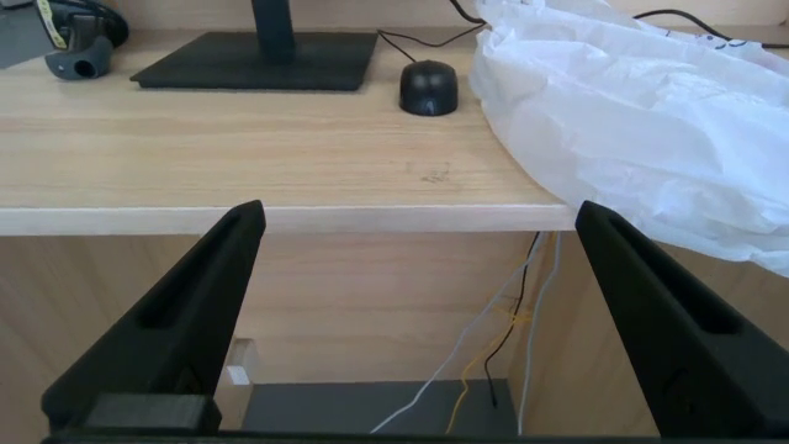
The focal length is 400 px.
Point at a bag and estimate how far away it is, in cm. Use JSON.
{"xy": [636, 112], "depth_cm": 18.6}
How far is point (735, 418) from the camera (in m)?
0.069
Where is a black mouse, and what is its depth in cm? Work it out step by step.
Pixel: (428, 79)
Endpoints: (401, 88), (457, 88)
Size in the image = 457 - 401 = 56 px
True size ~ 4.8 cm
Depth = focal length * true size / size in the image = 400 * 4.8 / 56 = 34.3 cm
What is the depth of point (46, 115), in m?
0.331
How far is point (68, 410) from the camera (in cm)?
6.3
